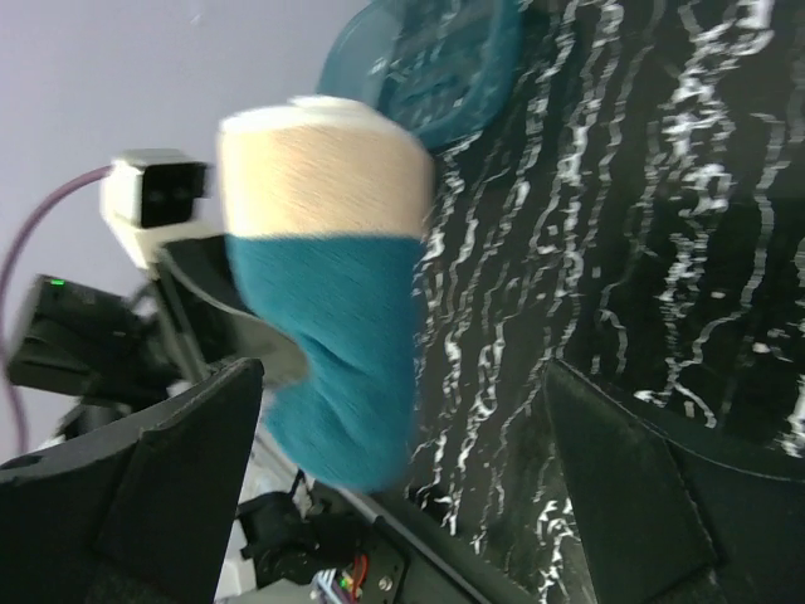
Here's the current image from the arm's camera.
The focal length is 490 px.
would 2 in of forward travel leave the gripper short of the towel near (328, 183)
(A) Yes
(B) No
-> (A) Yes
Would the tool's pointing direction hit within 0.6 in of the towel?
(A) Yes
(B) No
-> (B) No
